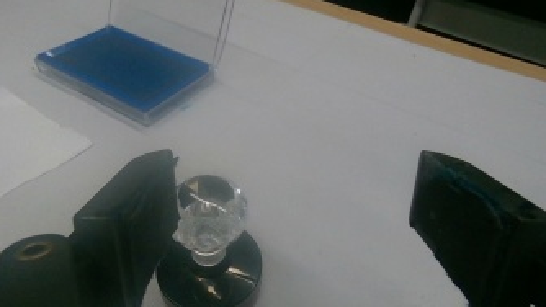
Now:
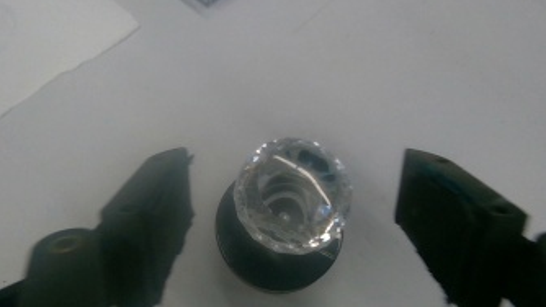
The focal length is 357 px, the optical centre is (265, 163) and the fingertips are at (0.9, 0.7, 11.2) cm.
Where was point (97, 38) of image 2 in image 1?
[57, 155]
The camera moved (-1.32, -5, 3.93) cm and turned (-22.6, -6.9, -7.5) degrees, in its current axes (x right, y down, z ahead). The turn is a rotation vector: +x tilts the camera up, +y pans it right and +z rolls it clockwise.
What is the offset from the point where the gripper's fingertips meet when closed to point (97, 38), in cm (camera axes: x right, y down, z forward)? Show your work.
Same point in image 1: (57, 155)
Lens distortion: small
Corrected for the turn = (57, 155) rotated by (22.6, 6.9, 7.5) degrees = (106, -16)
Shift in y = -16 - 38 = -54 px
Pixels from centre = -16 - 163 = -179 px
Depth = (focal length * move down - pixels from centre * move ahead) / shift = (357 * (-5) - (-179) * 3.93) / (-54) = (-1785 - (-703.47)) / (-54) = -1081.53 / (-54) = 20.0 cm
Right of the camera = (x - centre x) * depth / focal length = (97 - 265) * 20.0 / 357 = -9.4 cm
Down from the camera = (y - centre y) * depth / focal length = (38 - 163) * 20.0 / 357 = -7.0 cm
Offset = (right, down, depth) - fingertips = (-9.4, -7.0, 20.0) - (0.9, 0.7, 11.2) = (-10.3, -7.7, 8.8) cm
Would the fingertips close on that exact spot? no
